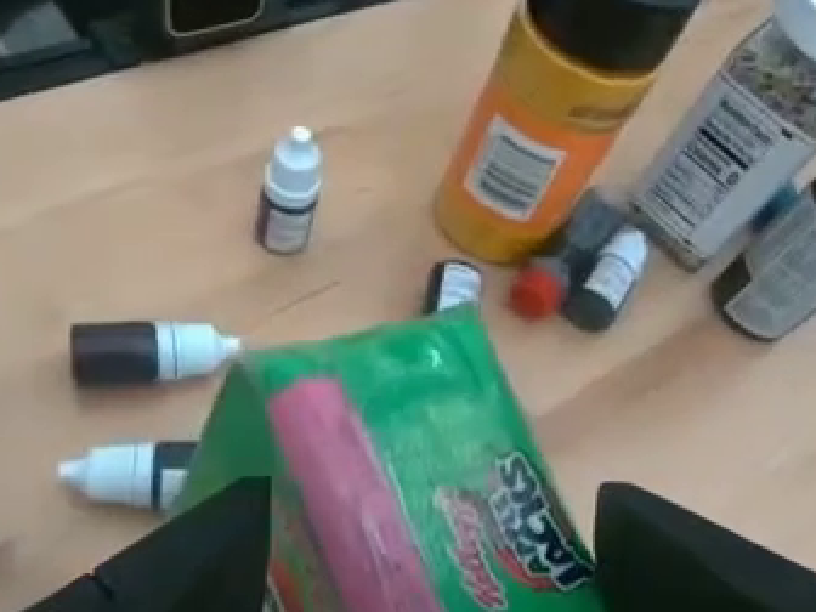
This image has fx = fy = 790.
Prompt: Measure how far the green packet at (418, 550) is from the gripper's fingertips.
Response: 1.2 centimeters.

